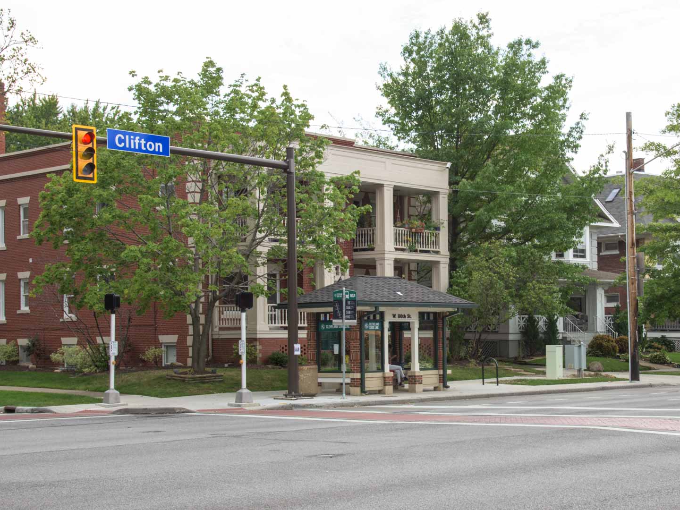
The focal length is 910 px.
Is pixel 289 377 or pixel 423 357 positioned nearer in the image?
pixel 289 377

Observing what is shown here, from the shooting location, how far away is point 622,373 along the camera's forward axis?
36550 millimetres

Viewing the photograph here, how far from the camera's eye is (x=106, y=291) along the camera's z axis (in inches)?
1064

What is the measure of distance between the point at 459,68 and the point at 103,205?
1673 centimetres

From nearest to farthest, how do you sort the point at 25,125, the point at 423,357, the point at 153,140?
the point at 153,140
the point at 423,357
the point at 25,125

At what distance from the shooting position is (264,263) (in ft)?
96.0

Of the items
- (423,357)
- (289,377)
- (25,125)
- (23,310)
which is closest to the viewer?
(289,377)

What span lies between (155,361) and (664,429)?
22.2m

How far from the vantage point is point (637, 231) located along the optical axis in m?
48.7

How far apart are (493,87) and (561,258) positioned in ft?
38.8

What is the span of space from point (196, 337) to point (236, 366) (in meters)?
4.52

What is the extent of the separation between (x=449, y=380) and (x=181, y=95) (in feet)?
43.5

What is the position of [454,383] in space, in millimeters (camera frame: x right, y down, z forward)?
(3871, 4322, 30478)

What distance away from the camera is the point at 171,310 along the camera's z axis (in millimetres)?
27203

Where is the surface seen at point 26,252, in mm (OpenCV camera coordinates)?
(-12471, -104, 37467)

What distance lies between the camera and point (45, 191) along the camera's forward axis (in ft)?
94.7

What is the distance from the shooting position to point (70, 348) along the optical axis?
33.4m

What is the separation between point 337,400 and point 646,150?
2083 centimetres

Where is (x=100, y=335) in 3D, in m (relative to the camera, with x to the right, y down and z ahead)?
(-8.34, 2.81, 32.58)

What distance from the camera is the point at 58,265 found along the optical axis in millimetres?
28009

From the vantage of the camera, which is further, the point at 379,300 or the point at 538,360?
the point at 538,360

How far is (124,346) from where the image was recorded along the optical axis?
31.7m

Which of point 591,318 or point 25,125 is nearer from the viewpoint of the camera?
point 591,318
